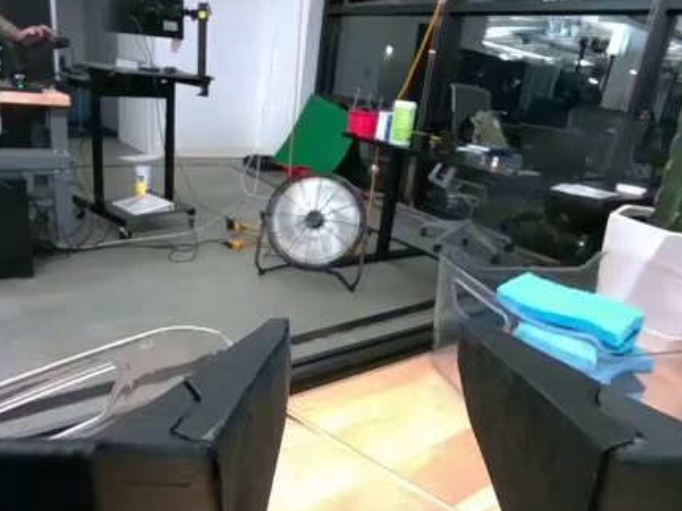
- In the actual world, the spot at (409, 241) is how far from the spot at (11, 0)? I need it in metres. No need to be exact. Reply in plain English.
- About 2.4 m.
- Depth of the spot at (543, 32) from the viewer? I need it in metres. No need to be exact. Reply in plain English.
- About 3.3 m.
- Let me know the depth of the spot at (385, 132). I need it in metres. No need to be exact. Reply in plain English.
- About 2.4 m.
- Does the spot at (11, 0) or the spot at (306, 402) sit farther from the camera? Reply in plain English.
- The spot at (11, 0) is more distant.
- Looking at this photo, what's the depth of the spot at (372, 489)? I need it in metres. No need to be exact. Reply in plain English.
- Estimated at 0.3 m.
